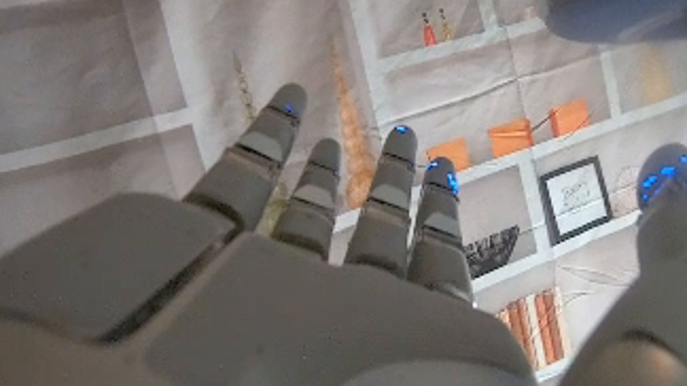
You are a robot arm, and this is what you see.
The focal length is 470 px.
the depth at the surface at [183, 20] (cm)? 55.7 cm.
the depth at the surface at [594, 179] (cm)? 65.6 cm.
the depth at the surface at [399, 100] (cm)? 60.8 cm.
the depth at the surface at [210, 81] (cm)? 57.1 cm.
the depth at the surface at [586, 319] (cm)? 67.6 cm.
the depth at the surface at [486, 213] (cm)? 63.8 cm.
What is the depth value of the surface at [480, 22] (cm)? 61.4 cm.
distance from the surface at [480, 22] to the surface at [399, 100] (cm)? 15.4 cm.
